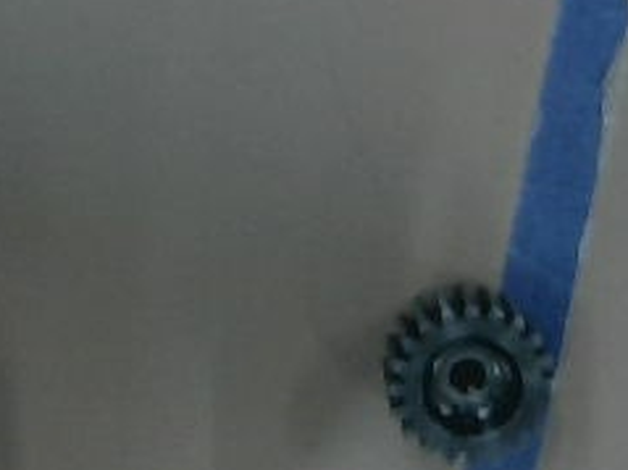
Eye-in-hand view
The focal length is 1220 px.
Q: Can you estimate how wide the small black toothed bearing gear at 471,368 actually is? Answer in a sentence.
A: My estimate is 23 mm.
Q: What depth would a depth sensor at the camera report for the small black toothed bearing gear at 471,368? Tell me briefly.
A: Looks like 168 mm.
